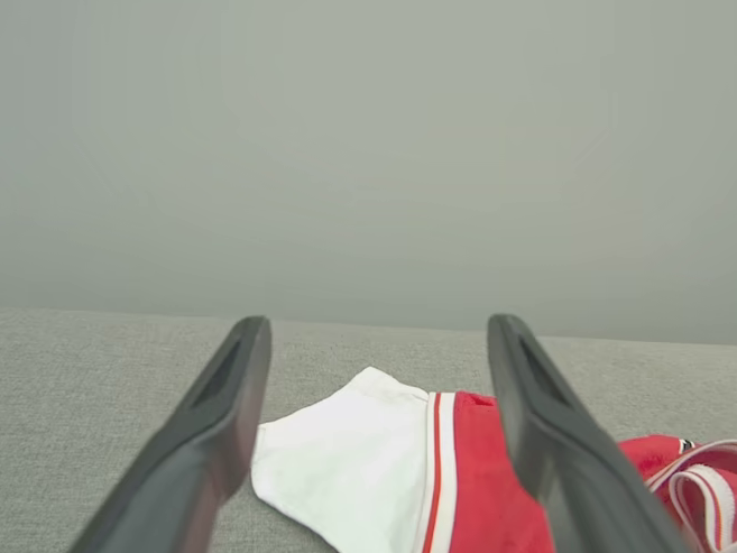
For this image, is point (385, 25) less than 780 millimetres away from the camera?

yes

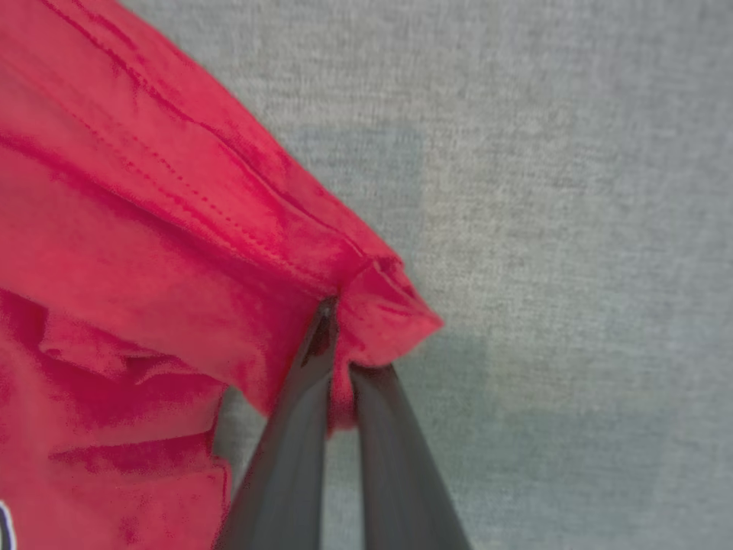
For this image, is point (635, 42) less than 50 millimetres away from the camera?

no

